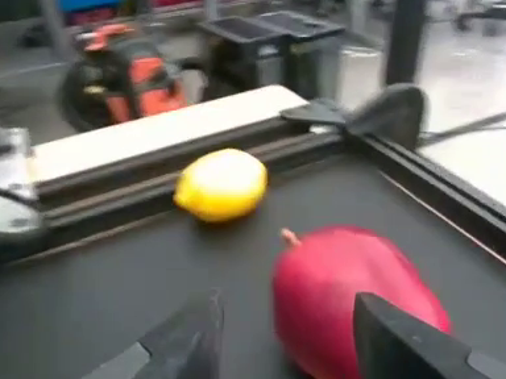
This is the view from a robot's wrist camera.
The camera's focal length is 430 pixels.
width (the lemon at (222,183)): 6 cm.
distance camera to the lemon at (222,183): 31 cm.
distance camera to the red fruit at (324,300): 19 cm.
